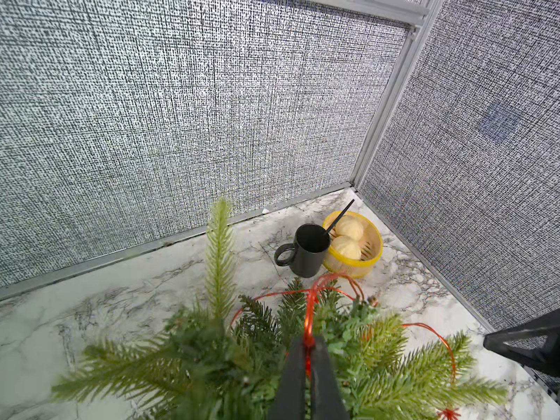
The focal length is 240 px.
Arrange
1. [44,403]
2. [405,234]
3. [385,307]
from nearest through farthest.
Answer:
[44,403] < [385,307] < [405,234]

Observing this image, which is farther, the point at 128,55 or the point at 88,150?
the point at 88,150

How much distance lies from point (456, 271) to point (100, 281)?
2.829ft

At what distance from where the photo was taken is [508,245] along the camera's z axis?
19.92 inches

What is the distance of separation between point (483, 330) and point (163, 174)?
806 millimetres

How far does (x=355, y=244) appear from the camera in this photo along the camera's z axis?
1.824 ft

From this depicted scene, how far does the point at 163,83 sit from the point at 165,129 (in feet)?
0.249

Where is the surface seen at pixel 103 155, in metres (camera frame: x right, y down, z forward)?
(-0.301, -0.087, 0.436)

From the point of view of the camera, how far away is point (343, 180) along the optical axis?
0.850 m

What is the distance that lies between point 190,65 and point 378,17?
1.373 ft

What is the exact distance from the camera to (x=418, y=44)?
57.2 cm

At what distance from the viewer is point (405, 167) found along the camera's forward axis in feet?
2.251

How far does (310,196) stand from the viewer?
0.746 metres

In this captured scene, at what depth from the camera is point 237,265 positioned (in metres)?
0.545

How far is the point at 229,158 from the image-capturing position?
0.564 m

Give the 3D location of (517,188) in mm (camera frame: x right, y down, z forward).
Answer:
(523, -44, 469)

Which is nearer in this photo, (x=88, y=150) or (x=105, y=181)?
(x=88, y=150)

